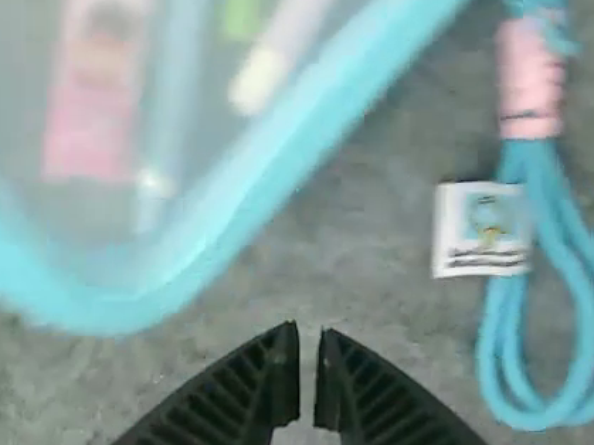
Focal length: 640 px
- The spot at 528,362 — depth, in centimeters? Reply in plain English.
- Along the camera's viewing axis, the spot at 528,362 is 20 cm out.
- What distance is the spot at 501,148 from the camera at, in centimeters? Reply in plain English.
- The spot at 501,148 has a depth from the camera of 19 cm.
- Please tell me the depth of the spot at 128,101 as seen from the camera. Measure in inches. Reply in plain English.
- The spot at 128,101 appears at a camera distance of 8 in.
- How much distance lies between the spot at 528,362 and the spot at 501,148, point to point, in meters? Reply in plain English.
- A string stretched from the spot at 528,362 to the spot at 501,148 would measure 0.07 m.
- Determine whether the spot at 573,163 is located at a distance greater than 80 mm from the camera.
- yes
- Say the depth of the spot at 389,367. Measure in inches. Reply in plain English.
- The camera sees the spot at 389,367 at a depth of 5 in.
